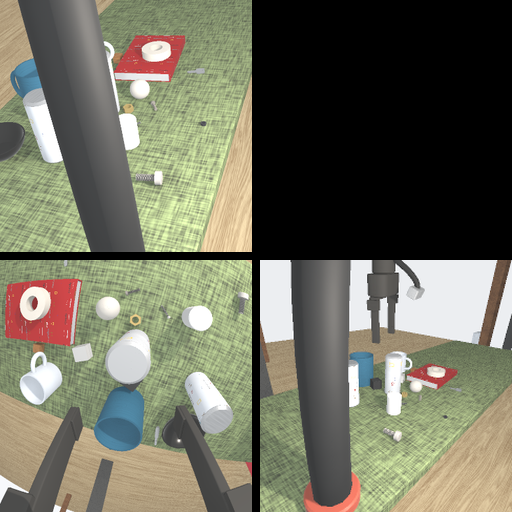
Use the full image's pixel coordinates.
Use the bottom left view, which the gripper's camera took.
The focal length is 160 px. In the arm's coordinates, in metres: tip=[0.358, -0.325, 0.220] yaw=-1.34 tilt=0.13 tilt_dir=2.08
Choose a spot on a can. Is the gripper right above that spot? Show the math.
Can: pixel (129, 357)
Where the gripper would land: (139, 359)
Offset right in the image ≈ -0.004 m
Offset up in the image ≈ 0.041 m
Image right, in the arm's axes = (cos(yaw), sin(yaw)) = (cos(-1.34), sin(-1.34)) = (0.229, -0.973)
Image up, in the arm's axes = (-sin(yaw), cos(yaw)) = (0.973, 0.229)
Move = offset right * image right + offset up * image up = -0.004 * (0.229, -0.973) + 0.041 * (0.973, 0.229) = (0.039, 0.013) m
Target = tip + move = (0.358, -0.325) + (0.039, 0.013) = (0.397, -0.312) m
Length of the move = sqrt(0.039^2 + 0.013^2) = 0.041 m
Lined up (within 0.02 m)? 0.041 >= 0.02, so no
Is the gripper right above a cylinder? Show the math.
Cylinder: pixel (197, 317)
Where the gripper would land: (139, 359)
Offset right in the image ≈ 0.093 m
Offset up in the image ≈ 0.089 m
Image right, in the arm's axes = (cos(yaw), sin(yaw)) = (cos(-1.34), sin(-1.34)) = (0.229, -0.973)
Image up, in the arm's axes = (-sin(yaw), cos(yaw)) = (0.973, 0.229)
Move = offset right * image right + offset up * image up = 0.093 * (0.229, -0.973) + 0.089 * (0.973, 0.229) = (0.108, -0.070) m
Target = tip + move = (0.358, -0.325) + (0.108, -0.070) = (0.466, -0.395) m
Length of the move = sqrt(0.108^2 + (-0.070)^2) = 0.129 m
Lined up (within 0.02 m)? 0.129 >= 0.02, so no
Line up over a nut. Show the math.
Nut: pixel (132, 322)
Where the gripper would land: (139, 359)
Offset right in the image ≈ -0.012 m
Offset up in the image ≈ 0.073 m
Image right, in the arm's axes = (cos(yaw), sin(yaw)) = (cos(-1.34), sin(-1.34)) = (0.229, -0.973)
Image up, in the arm's axes = (-sin(yaw), cos(yaw)) = (0.973, 0.229)
Move = offset right * image right + offset up * image up = -0.012 * (0.229, -0.973) + 0.073 * (0.973, 0.229) = (0.068, 0.028) m
Target = tip + move = (0.358, -0.325) + (0.068, 0.028) = (0.426, -0.297) m
Length of the move = sqrt(0.068^2 + 0.028^2) = 0.074 m
Lined up already (within 0.02 m)? 0.074 >= 0.02, so no
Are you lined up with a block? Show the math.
Block: pixel (82, 352)
Where the gripper would land: (139, 359)
Offset right in the image ≈ -0.106 m
Offset up in the image ≈ 0.020 m
Image right, in the arm's axes = (cos(yaw), sin(yaw)) = (cos(-1.34), sin(-1.34)) = (0.229, -0.973)
Image up, in the arm's axes = (-sin(yaw), cos(yaw)) = (0.973, 0.229)
Move = offset right * image right + offset up * image up = -0.106 * (0.229, -0.973) + 0.020 * (0.973, 0.229) = (-0.005, 0.108) m
Target = tip + move = (0.358, -0.325) + (-0.005, 0.108) = (0.353, -0.217) m
Length of the move = sqrt((-0.005)^2 + 0.108^2) = 0.108 m
Lined up (within 0.02 m)? 0.108 >= 0.02, so no
